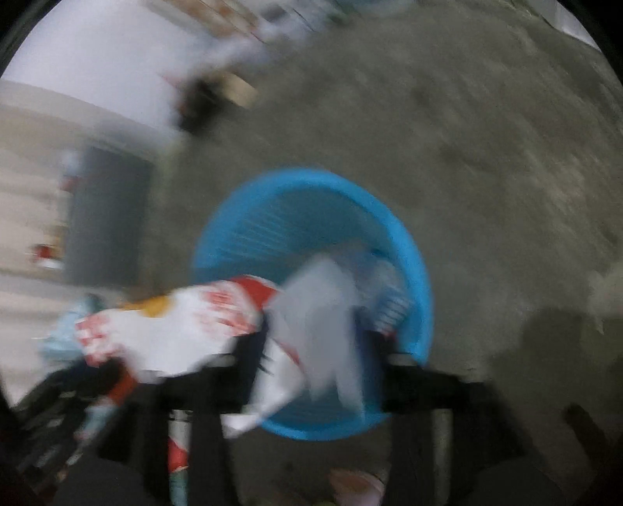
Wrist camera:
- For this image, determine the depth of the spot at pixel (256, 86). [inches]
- 24 in or so.
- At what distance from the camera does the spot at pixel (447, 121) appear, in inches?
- I'd say 13 in.
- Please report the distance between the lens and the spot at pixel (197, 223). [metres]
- It's about 0.65 m away.
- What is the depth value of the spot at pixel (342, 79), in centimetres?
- About 45 cm.
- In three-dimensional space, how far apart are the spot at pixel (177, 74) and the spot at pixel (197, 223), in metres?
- I'd say 0.69 m.
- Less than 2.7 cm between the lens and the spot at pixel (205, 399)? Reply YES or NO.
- NO
